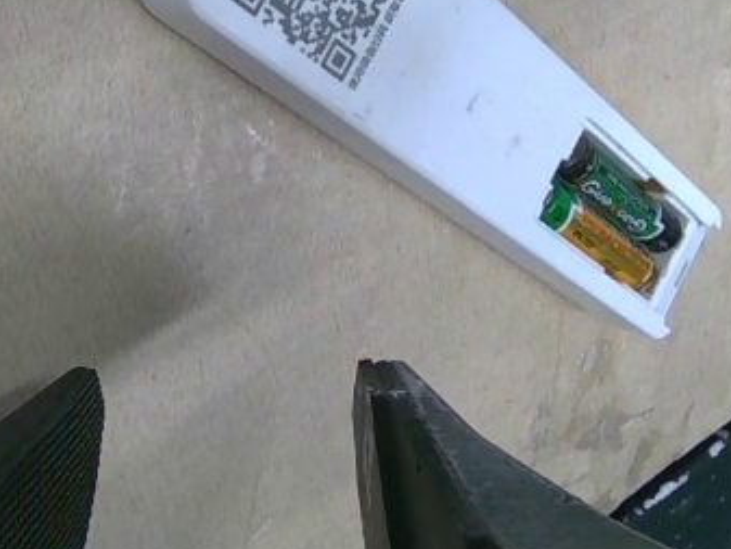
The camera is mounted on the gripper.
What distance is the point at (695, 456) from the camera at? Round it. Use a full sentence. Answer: The z-distance from the camera to the point at (695, 456) is 29 centimeters.
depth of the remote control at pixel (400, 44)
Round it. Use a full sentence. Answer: The remote control at pixel (400, 44) lies at roughly 16 centimeters from the camera.
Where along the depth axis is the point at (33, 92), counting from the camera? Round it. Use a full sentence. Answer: The distance between the lens and the point at (33, 92) is 14 centimeters.
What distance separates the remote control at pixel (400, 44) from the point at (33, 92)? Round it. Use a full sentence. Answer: The straight-line distance between the remote control at pixel (400, 44) and the point at (33, 92) is 6 centimeters.
